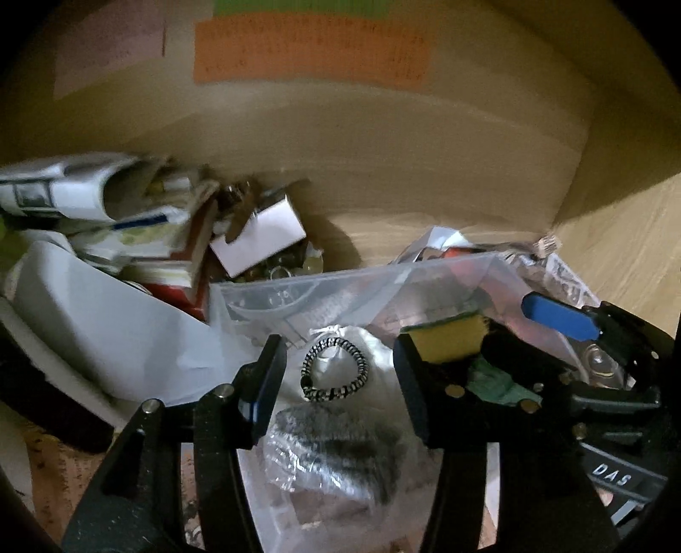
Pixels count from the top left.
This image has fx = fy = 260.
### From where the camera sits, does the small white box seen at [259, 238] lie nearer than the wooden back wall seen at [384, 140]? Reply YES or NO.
YES

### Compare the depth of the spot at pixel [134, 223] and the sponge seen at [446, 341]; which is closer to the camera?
Pretty sure it's the spot at pixel [134, 223].

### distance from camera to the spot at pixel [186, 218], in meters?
Close to 0.142 m.

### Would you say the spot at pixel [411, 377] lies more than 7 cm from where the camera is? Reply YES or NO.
YES

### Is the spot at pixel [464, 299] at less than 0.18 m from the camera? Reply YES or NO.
NO

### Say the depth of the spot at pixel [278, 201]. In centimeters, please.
Its depth is about 18.7 cm.

